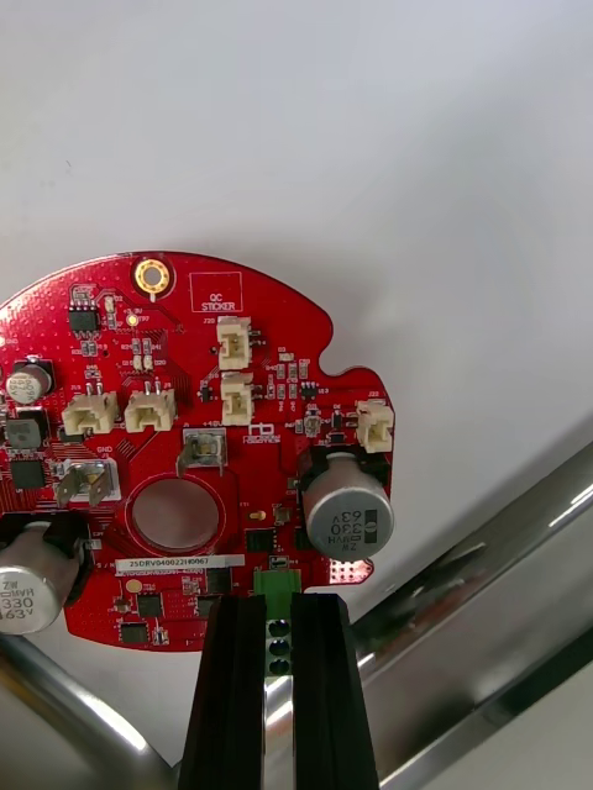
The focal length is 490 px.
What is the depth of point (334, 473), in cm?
9.8
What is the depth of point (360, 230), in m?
0.115
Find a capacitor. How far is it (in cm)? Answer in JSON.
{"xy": [345, 511], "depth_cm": 9.4}
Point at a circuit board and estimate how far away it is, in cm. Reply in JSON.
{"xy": [182, 421], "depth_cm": 10.1}
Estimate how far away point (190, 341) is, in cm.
9.6
